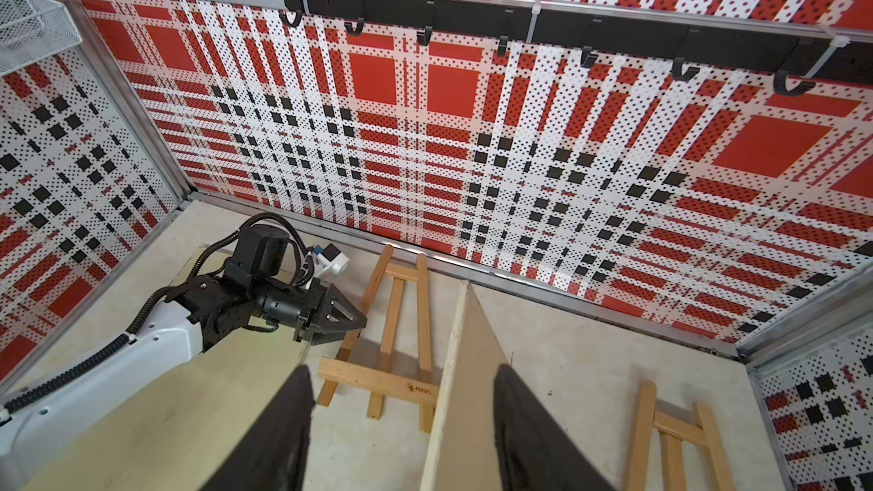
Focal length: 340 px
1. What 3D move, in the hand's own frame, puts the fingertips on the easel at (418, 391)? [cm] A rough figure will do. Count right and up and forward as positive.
(3, -36, 25)
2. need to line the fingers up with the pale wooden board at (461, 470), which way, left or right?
right
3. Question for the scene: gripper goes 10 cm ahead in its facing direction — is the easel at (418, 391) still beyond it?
yes
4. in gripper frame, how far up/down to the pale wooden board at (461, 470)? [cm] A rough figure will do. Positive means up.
-18
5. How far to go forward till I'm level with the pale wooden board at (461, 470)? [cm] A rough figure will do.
7
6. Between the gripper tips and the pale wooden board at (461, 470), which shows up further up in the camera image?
the gripper tips
